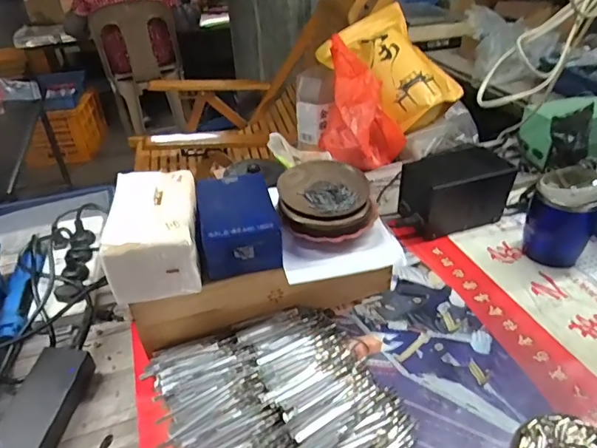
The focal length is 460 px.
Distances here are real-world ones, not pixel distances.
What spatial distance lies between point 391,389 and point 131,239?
330 mm

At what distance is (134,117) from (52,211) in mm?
1223

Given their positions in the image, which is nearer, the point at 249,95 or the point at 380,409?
the point at 380,409

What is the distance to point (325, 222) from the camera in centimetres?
56.5

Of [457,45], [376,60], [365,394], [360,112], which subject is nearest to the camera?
[365,394]

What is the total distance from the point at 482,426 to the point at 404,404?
0.081 meters

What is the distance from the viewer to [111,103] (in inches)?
95.66

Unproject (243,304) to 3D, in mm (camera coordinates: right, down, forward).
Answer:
(-68, 99, 572)

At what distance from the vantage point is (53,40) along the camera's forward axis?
2251 millimetres

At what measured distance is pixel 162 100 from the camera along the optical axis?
216.9 centimetres

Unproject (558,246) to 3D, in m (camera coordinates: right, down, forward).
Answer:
(0.372, 0.032, 0.663)

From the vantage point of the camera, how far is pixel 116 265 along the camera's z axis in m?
0.487

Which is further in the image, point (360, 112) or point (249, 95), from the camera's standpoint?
point (249, 95)

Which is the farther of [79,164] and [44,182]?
[79,164]

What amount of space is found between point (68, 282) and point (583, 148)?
0.884m

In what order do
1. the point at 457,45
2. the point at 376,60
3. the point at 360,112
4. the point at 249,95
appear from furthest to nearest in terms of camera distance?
the point at 249,95
the point at 457,45
the point at 376,60
the point at 360,112

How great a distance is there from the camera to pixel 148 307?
1.755ft

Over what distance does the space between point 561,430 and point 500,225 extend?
1.232ft

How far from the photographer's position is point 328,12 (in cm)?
151.6

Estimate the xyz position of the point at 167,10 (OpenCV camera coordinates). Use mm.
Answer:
(-551, -896, 1954)

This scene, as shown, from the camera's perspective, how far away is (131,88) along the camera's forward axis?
2105 mm

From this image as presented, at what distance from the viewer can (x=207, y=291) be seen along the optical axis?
555 mm

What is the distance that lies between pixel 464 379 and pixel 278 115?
1.309 meters
